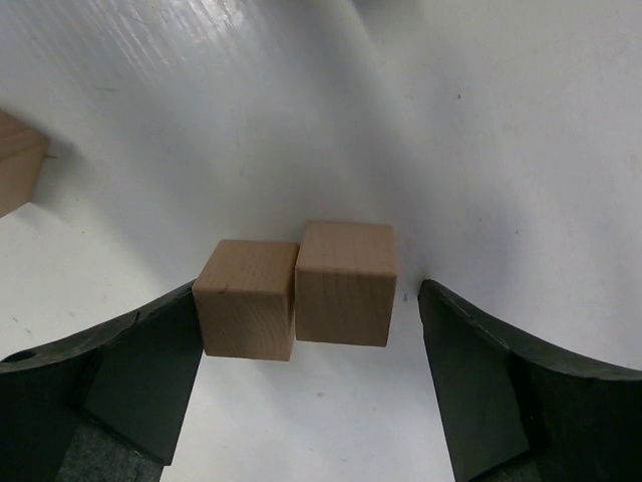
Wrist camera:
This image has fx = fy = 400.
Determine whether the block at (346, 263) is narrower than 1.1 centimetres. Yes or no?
no
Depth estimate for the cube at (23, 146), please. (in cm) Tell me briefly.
About 12.2 centimetres from the camera.
